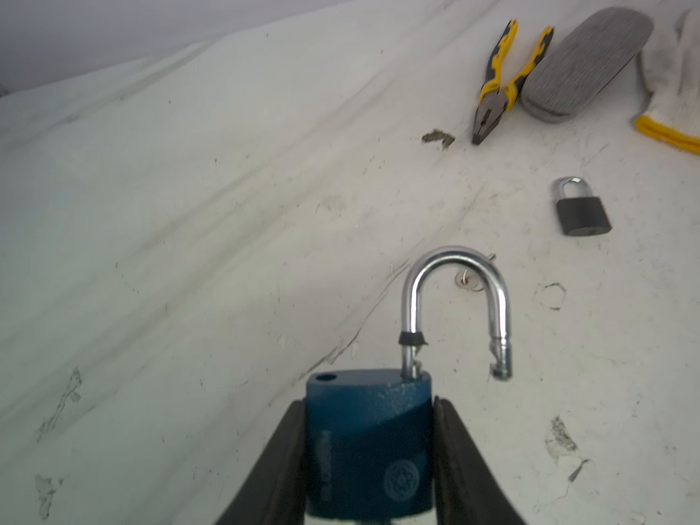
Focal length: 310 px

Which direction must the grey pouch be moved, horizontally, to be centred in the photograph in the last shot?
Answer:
left
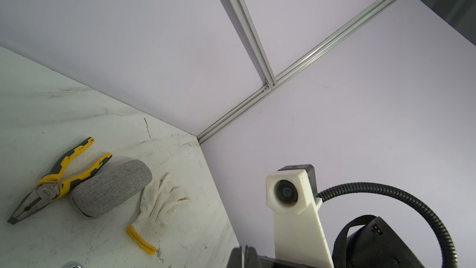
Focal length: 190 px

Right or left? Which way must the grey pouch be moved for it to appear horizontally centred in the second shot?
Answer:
right
